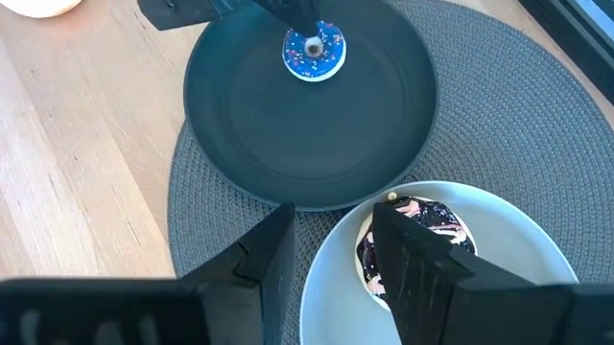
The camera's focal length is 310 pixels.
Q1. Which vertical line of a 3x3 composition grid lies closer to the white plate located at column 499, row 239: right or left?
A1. right

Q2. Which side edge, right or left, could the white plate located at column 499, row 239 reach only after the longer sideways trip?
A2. left

